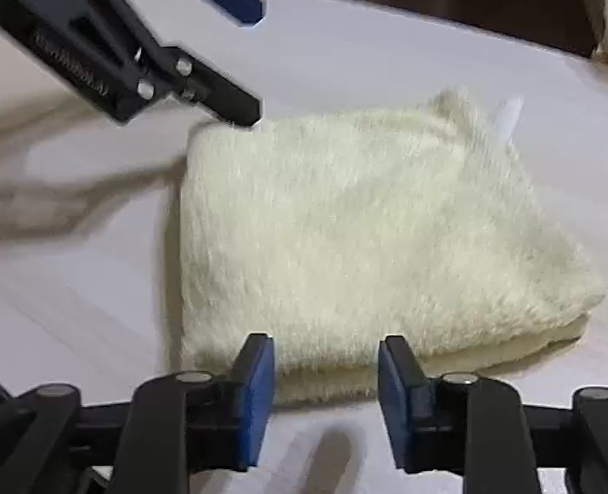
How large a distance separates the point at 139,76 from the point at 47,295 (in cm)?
9.0

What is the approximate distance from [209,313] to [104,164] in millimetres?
134

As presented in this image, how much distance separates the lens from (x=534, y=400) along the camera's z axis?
0.178 metres

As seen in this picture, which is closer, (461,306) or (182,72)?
(461,306)

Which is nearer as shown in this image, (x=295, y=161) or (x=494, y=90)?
(x=295, y=161)

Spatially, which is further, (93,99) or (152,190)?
(152,190)

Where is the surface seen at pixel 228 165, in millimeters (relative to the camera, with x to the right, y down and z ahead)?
(-31, -33, 258)

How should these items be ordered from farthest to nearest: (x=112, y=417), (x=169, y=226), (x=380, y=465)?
1. (x=169, y=226)
2. (x=380, y=465)
3. (x=112, y=417)

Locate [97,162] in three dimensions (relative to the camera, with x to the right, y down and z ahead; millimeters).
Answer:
(-102, -40, 298)

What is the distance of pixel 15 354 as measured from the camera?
0.675ft

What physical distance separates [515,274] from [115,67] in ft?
0.533

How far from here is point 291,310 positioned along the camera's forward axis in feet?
0.598

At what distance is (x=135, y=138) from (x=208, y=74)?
0.077 meters

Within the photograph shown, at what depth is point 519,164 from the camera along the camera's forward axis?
10.42 inches

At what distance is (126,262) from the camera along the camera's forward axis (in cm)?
24.2

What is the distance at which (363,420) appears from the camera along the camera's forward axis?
0.602ft

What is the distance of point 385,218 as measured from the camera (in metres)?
0.238

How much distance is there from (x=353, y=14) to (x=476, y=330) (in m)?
0.345

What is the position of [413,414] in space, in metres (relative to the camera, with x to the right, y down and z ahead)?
(0.017, 0.027, 0.098)

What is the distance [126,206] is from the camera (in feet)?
0.885

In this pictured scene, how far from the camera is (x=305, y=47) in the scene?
0.404 metres

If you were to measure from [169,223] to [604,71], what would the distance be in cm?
30.5

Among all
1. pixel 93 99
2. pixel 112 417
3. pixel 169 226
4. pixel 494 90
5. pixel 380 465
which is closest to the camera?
pixel 112 417
